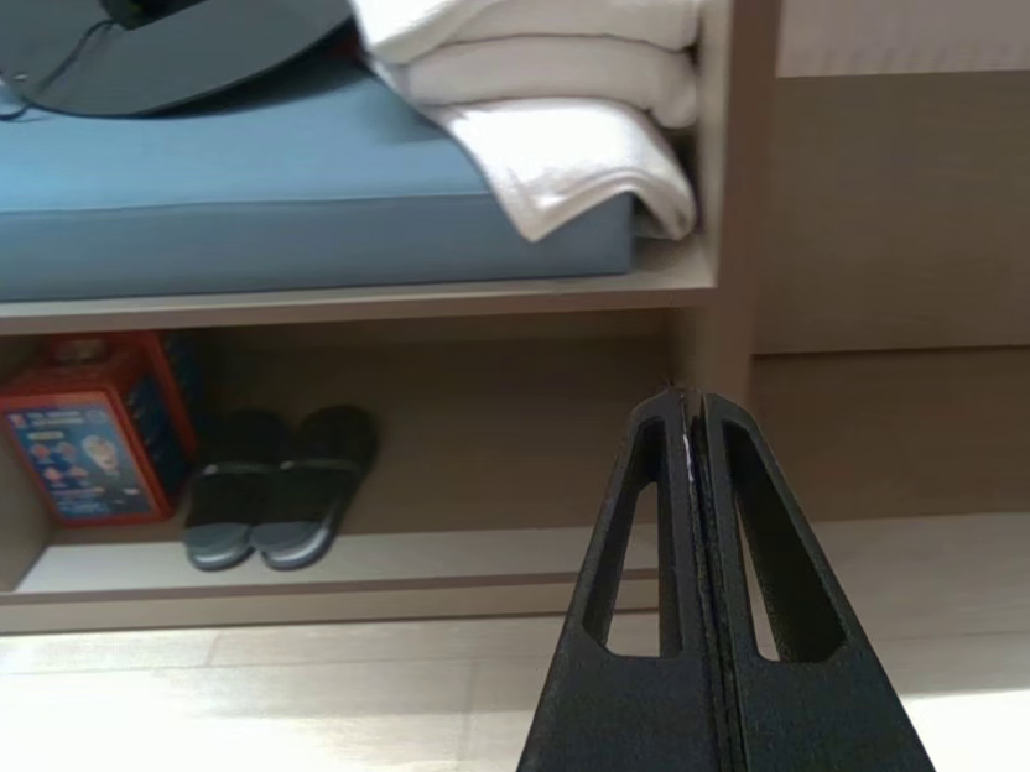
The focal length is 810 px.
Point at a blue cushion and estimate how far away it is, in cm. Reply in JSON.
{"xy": [295, 187], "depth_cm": 67.7}
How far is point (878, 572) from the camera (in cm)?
98.9
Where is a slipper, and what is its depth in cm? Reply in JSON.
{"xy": [327, 465], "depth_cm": 101.9}
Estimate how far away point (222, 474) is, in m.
1.01
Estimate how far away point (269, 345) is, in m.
1.24
